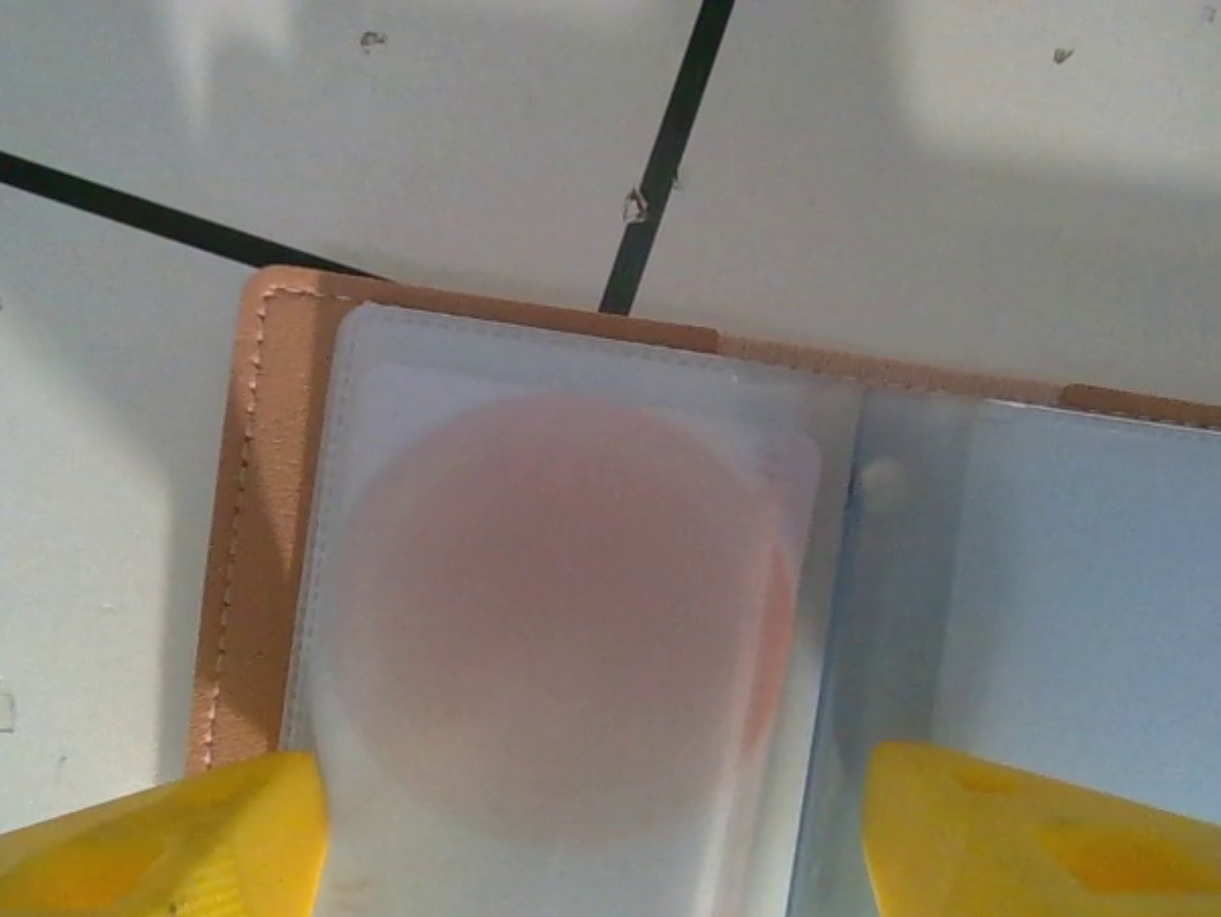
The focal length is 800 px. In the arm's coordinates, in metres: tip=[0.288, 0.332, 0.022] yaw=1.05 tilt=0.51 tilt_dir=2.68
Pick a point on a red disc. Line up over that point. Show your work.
Red disc: at (552, 609)
Going straight down, the gripper lands at: (589, 786)
Offset right in the image: about -0.004 m
Offset up in the image: about 0.021 m
Image right, in the arm's axes = (cos(yaw), sin(yaw)) = (cos(1.05), sin(1.05)) = (0.498, 0.867)
Image up, in the arm's axes = (-sin(yaw), cos(yaw)) = (-0.867, 0.498)
Move = offset right * image right + offset up * image up = -0.004 * (0.498, 0.867) + 0.021 * (-0.867, 0.498) = (-0.020, 0.007) m
Goal = tip + move = (0.288, 0.332) + (-0.020, 0.007) = (0.268, 0.339) m
Distance to move = sqrt((-0.020)^2 + 0.007^2) = 0.021 m
Lined up already (within 0.02 m)? 0.021 >= 0.02, so no
